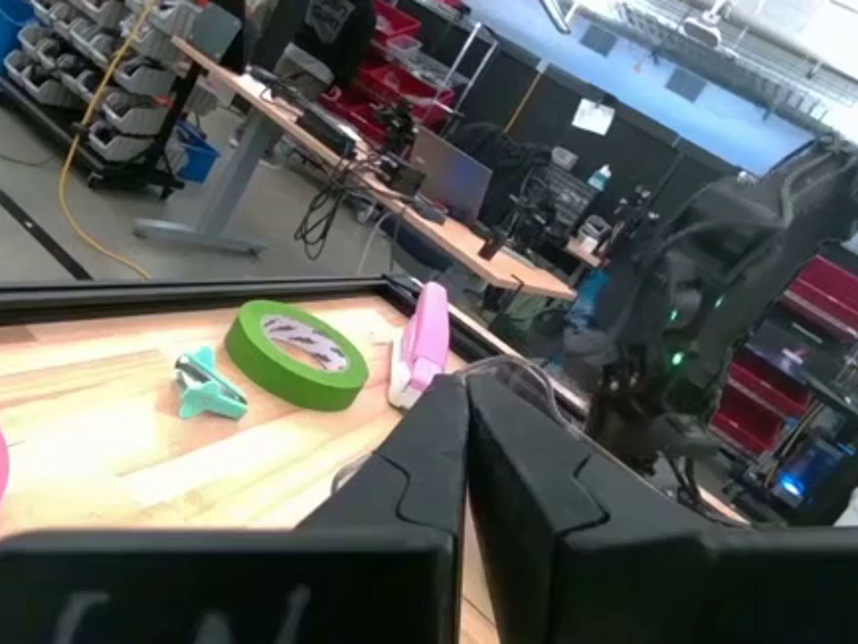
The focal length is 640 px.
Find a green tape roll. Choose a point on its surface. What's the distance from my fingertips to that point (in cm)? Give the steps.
Where the fingertips would meet: at (470, 408), depth ≈ 11.0 cm
Green tape roll: at (271, 322), depth ≈ 54.9 cm
Ahead = object depth − fingertip depth = 54.9 − 11.0 = 43.9 cm
Right of the fingertips ≈ -12.9 cm
Down from the fingertips ≈ 0.4 cm
Total distance = √(ahead² + right² + down²) = √(43.9² + (-12.9)² + 0.4²) = 45.8 cm
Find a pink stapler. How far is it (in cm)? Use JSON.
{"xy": [420, 348], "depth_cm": 59.9}
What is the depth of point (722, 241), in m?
0.52
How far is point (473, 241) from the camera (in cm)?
210.0
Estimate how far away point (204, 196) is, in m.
3.51
